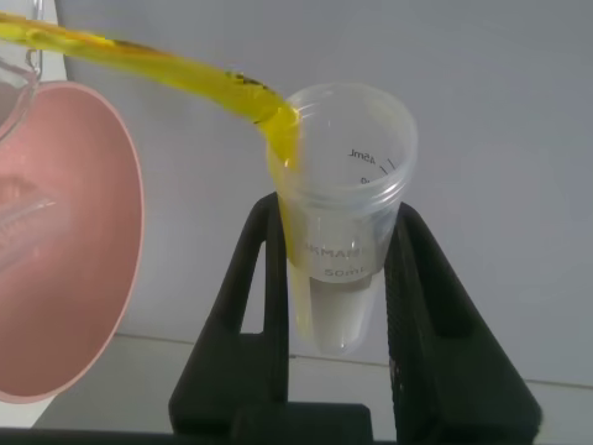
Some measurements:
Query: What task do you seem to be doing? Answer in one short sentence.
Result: I seem to be gripping or moving a translucent plastic tube that has a long yellow object at its opening.
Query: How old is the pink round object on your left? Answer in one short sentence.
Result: I can't tell its age from the photo.
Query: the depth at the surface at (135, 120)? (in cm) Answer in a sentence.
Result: The photo places the surface at (135, 120) at a depth of 30.2 centimetres.
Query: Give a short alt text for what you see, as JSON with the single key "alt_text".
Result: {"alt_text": "A black gripper around a translucent plastic tube with a long yellow object at its rim, beside a pink round container on a grey surface"}
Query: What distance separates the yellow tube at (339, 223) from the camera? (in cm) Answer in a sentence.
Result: The distance from the camera to the yellow tube at (339, 223) is 10.3 centimetres.
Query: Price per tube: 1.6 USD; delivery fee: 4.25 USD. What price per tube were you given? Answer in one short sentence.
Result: The price per tube is 1.6 USD.
